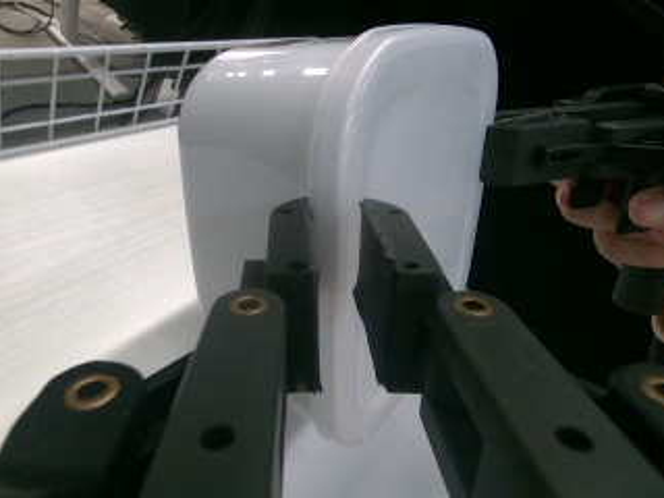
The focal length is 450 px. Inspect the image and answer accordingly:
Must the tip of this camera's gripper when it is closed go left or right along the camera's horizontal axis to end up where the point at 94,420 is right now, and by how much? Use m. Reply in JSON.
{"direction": "left", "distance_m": 0.027}

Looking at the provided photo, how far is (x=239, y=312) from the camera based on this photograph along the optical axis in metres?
0.072

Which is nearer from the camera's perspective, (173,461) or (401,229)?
(173,461)

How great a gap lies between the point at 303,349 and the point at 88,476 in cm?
4.3

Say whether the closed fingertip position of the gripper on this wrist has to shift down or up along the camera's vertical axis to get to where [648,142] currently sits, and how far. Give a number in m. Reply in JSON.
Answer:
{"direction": "up", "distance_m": 0.037}

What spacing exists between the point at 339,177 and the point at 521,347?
0.065 metres

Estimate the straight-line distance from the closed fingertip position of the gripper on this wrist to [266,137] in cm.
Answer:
4.8

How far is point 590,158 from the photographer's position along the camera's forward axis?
186 millimetres

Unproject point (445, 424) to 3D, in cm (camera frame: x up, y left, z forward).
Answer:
(-2.9, -1.8, 7.5)

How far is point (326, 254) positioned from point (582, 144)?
12.8 centimetres

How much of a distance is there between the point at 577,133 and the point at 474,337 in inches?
6.05

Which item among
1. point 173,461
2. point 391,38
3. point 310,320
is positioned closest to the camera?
point 173,461

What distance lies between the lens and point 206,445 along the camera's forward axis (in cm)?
5.1

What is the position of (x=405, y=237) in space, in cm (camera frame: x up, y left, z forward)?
(0.2, -1.5, 9.2)

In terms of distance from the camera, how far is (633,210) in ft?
0.664

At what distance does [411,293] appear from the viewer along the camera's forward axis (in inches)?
3.18

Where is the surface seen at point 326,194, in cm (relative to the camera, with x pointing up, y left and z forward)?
(1.4, 0.2, 11.8)

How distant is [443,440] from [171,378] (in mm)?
45

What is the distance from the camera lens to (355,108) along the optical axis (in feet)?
0.373

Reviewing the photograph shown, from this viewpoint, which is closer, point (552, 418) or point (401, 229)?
point (552, 418)

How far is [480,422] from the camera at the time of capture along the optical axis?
59 mm

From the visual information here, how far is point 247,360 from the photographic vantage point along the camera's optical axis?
61 mm

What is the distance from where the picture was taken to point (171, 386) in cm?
6.8

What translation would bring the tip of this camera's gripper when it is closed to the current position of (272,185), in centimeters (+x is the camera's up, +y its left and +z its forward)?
(1.6, 1.7, 3.5)

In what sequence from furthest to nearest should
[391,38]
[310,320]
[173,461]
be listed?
[391,38] > [310,320] > [173,461]

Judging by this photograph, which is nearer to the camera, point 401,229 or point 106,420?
point 106,420

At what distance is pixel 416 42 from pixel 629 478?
0.411ft
